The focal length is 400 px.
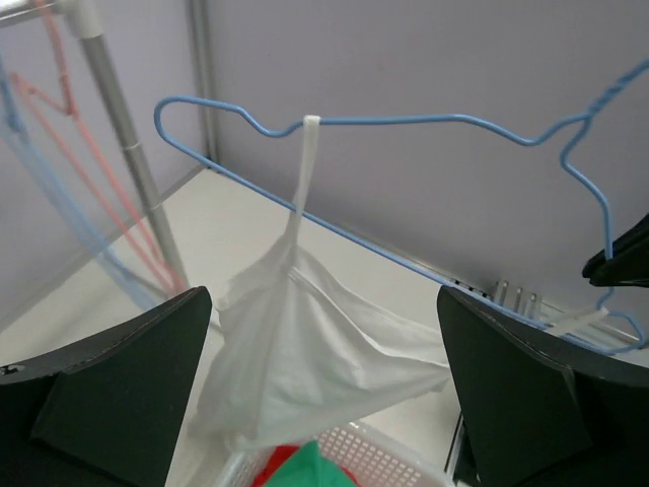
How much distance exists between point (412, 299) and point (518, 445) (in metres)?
0.700

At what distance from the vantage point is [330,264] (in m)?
0.806

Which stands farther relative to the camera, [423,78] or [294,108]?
[294,108]

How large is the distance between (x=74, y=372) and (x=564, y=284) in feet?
2.831

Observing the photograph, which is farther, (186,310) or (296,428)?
(296,428)

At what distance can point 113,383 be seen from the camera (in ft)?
0.275

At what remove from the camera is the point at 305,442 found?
545 mm

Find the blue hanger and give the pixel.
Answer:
[406,120]

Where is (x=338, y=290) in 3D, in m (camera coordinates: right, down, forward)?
(0.009, 0.033, 0.325)

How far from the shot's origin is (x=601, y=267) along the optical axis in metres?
0.261

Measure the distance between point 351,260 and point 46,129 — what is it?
56.1 cm

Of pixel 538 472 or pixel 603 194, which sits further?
pixel 603 194

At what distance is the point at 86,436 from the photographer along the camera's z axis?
0.075 meters

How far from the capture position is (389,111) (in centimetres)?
70.4

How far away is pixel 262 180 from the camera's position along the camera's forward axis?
98.5cm

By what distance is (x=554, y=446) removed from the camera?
7.4 cm

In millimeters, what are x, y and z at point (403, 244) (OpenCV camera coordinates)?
(171, -13, 898)

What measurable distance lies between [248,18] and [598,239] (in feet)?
2.394
